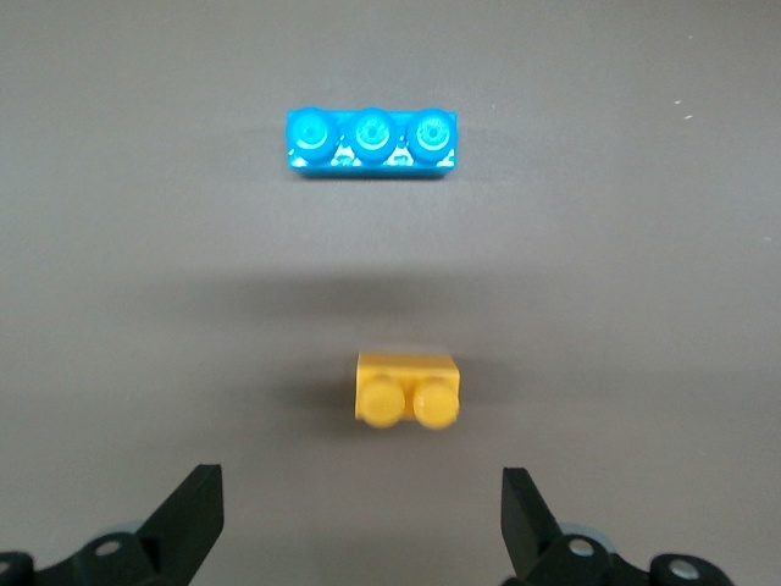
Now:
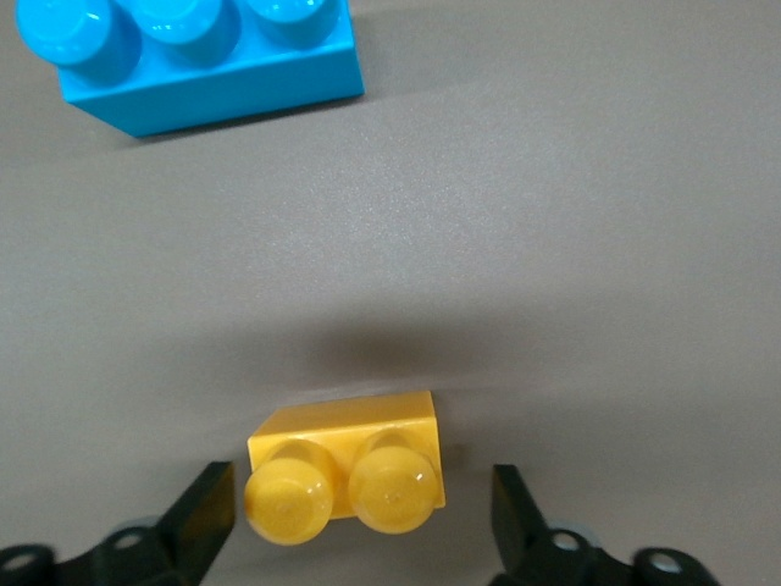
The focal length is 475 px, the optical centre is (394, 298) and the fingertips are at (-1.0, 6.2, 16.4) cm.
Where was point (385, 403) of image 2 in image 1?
[426, 360]
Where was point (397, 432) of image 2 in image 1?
[437, 377]
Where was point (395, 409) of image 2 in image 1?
[435, 363]
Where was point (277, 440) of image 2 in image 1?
[373, 372]
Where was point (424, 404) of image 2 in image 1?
[450, 363]
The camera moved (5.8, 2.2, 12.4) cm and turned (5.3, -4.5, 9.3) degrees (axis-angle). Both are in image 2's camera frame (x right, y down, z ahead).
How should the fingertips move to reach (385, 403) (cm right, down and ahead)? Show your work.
In image 1: (426, 360)
Lens distortion: small
With the camera's turn undone = (426, 360) rotated by (-5.3, 4.5, -9.3) degrees = (478, 397)
Parallax in x = 478 - 385 = 93 px
Pixels from centre = 478 - 394 = 84 px
Depth = (focal length * move right - pixels from centre * move ahead) / parallax = (475 * 5.8 - 84 * 12.4) / 93 = (2755 - 1041.6) / 93 = 1713.4 / 93 = 18.4 cm
Right of the camera = (x - centre x) * depth / focal length = (385 - 394) * 18.4 / 475 = -0.3 cm
Down from the camera = (y - centre y) * depth / focal length = (403 - 298) * 18.4 / 475 = 4.1 cm
Offset = (right, down, depth) - fingertips = (-0.3, 4.1, 18.4) - (-1.0, 6.2, 16.4) = (0.7, -2.1, 2.0) cm
Between the fingers? no
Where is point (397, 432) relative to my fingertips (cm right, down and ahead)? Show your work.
In image 1: (437, 377)
Lens distortion: small
With the camera's turn undone = (437, 377) rotated by (-5.3, 4.5, -9.3) degrees = (492, 413)
Parallax in x = 492 - 397 = 95 px
Pixels from centre = 492 - 394 = 98 px
Depth = (focal length * move right - pixels from centre * move ahead) / parallax = (475 * 5.8 - 98 * 12.4) / 95 = (2755 - 1215.2) / 95 = 1539.8 / 95 = 16.2 cm
Right of the camera = (x - centre x) * depth / focal length = (397 - 394) * 16.2 / 475 = 0.1 cm
Down from the camera = (y - centre y) * depth / focal length = (432 - 298) * 16.2 / 475 = 4.6 cm
Offset = (right, down, depth) - fingertips = (0.1, 4.6, 16.2) - (-1.0, 6.2, 16.4) = (1.1, -1.6, -0.2) cm
Between the fingers? maybe
